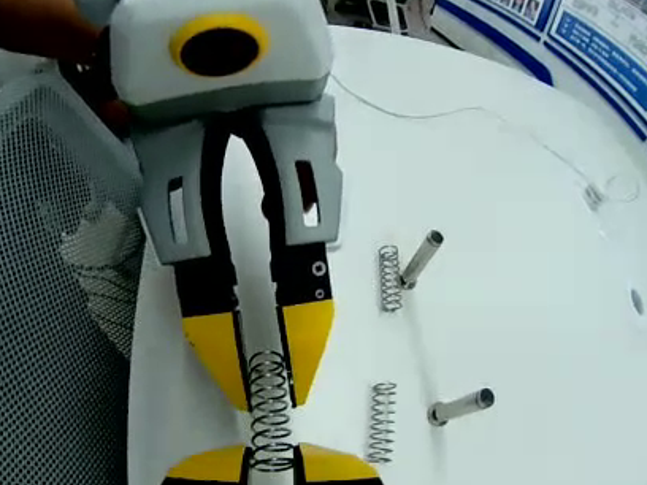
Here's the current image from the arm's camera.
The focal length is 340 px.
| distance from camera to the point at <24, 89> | 5.8 in |
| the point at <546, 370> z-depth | 9.0 in |
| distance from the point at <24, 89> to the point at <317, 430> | 12.2 in |
